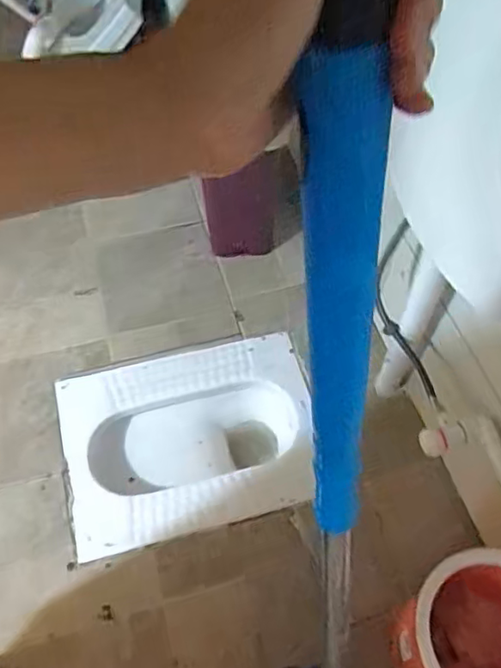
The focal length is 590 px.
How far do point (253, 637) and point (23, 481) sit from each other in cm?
52.1

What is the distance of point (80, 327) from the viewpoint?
1398 millimetres

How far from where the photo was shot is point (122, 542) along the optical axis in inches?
42.93

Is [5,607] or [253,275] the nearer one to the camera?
[5,607]

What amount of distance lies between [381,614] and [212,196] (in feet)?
3.034

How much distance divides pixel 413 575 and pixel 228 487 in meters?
0.367

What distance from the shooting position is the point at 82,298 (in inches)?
54.54

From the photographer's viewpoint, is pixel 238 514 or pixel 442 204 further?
pixel 238 514

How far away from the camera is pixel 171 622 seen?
1028 mm

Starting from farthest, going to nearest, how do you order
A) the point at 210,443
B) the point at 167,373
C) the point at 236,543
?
the point at 210,443, the point at 167,373, the point at 236,543

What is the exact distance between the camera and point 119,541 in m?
1.091

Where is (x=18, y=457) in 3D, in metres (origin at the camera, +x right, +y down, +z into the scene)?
(-0.461, 0.246, 1.175)

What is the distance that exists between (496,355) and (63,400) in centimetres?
82.6

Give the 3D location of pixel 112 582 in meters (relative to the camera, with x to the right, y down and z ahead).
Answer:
(-0.247, 0.443, 1.052)

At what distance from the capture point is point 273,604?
3.382 ft

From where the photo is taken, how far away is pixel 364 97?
0.244m

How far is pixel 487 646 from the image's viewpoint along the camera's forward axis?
0.878m

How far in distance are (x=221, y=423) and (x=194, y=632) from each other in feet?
1.493

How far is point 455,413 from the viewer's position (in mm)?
929

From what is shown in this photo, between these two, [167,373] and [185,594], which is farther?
[167,373]

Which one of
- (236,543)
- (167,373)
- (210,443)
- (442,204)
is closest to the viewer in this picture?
(442,204)

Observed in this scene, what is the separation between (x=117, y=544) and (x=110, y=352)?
1.342ft

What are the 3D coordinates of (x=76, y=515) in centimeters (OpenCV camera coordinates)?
(-32.5, 33.9, 110.5)
